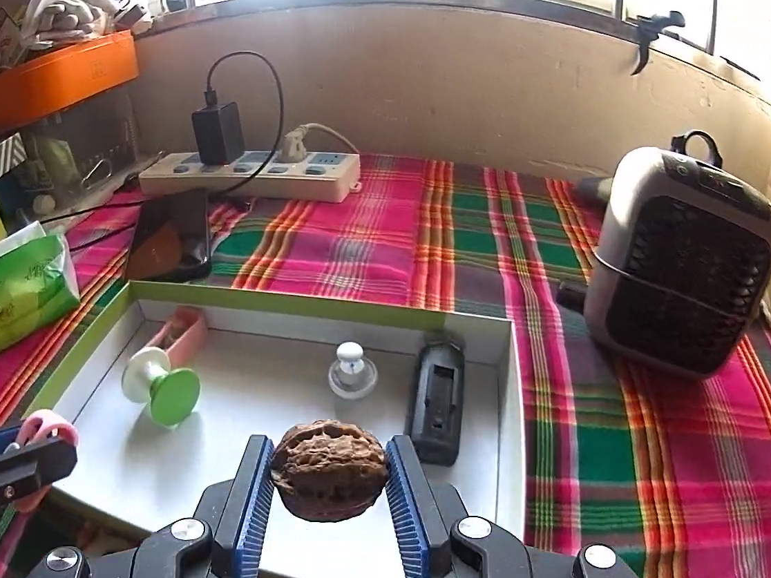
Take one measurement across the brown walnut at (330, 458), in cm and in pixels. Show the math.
Real span ≈ 2.8 cm
Endpoints: (330, 420), (330, 522)
Apparent span = 522 − 420 = 102 px
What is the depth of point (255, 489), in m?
0.096
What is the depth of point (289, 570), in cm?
16.3
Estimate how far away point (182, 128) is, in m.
0.556
